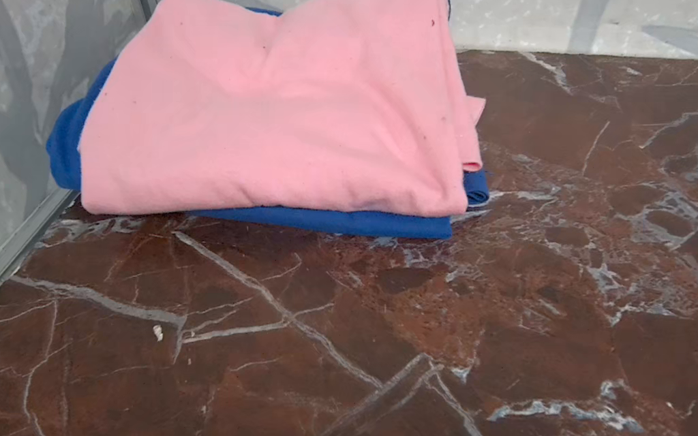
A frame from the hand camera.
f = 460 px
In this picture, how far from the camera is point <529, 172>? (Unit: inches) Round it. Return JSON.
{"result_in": 11}
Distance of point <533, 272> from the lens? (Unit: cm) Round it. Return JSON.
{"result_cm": 24}
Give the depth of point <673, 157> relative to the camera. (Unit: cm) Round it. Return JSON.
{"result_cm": 30}
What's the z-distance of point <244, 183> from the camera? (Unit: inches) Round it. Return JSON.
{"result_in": 9}
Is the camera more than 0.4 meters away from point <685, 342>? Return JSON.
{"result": false}
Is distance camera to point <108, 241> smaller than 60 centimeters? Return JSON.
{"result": true}
